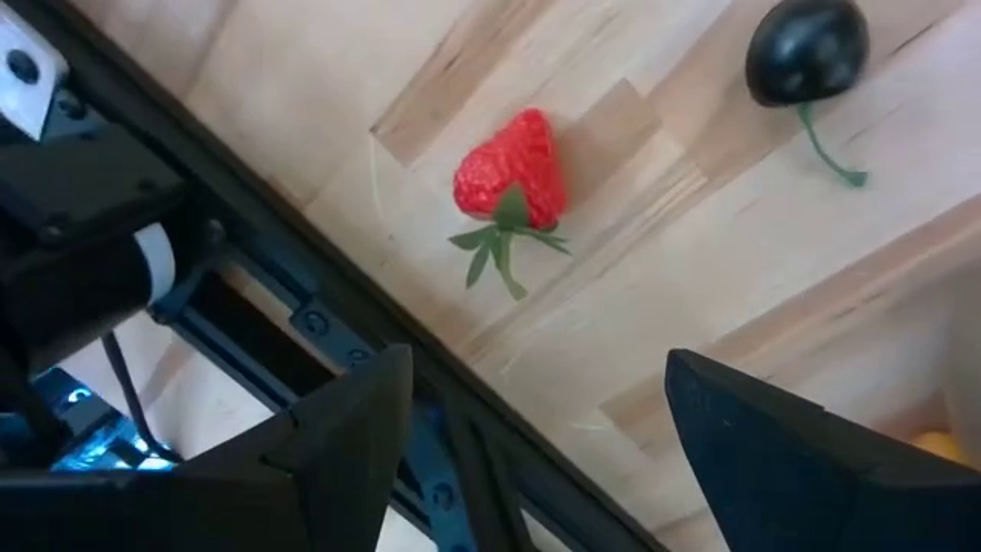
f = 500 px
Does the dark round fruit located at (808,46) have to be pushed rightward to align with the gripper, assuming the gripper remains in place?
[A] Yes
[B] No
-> B
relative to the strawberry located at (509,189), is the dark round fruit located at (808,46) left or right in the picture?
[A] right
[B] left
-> A
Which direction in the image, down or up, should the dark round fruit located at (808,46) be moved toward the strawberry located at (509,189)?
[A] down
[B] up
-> A
